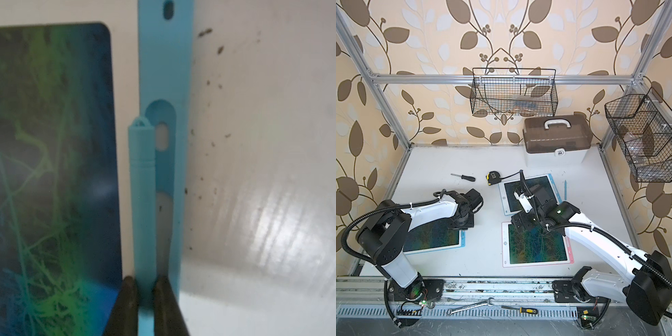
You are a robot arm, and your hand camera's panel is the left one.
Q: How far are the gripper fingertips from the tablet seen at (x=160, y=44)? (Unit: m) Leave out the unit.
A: 0.087
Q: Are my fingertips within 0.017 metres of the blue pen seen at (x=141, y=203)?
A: no
